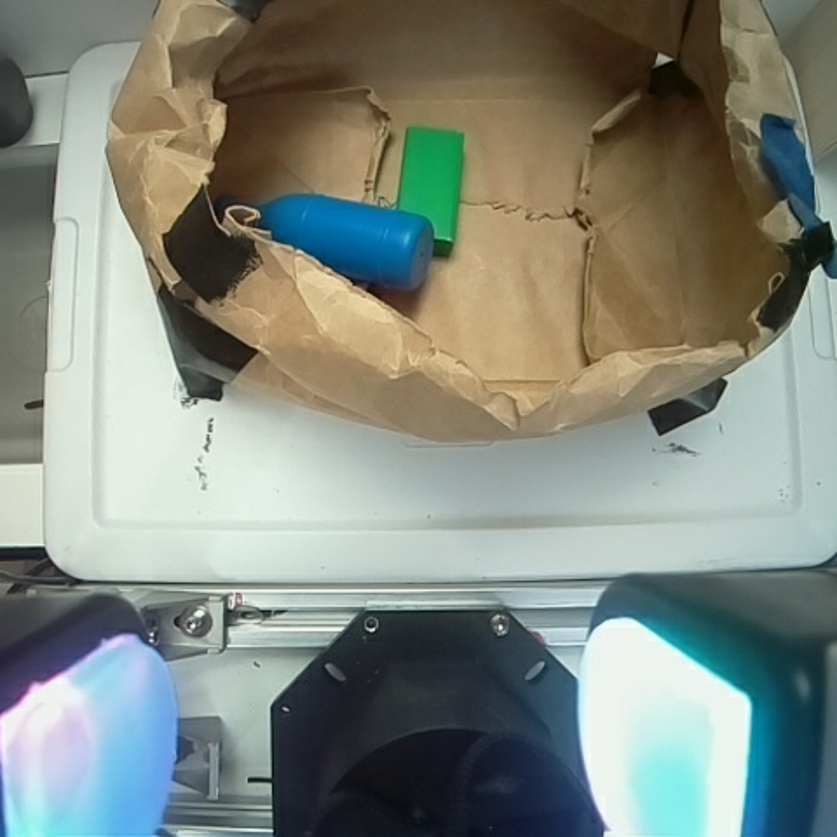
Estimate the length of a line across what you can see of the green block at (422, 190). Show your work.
True size ≈ 3.0 cm
Opposite edges: (400, 188), (460, 195)
Apparent size = √((460 - 400)² + (195 - 188)²) = 60 px
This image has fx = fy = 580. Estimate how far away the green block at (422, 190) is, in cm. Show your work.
Depth = focal length × true size / apparent size = 580 × 3.0 / 60 = 29.0 cm
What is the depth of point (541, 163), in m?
0.296
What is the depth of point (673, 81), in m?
0.279
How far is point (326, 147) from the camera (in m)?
0.301
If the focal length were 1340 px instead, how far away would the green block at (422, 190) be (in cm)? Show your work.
Depth = focal length × true size / apparent size = 1340 × 3.0 / 60 = 67.0 cm
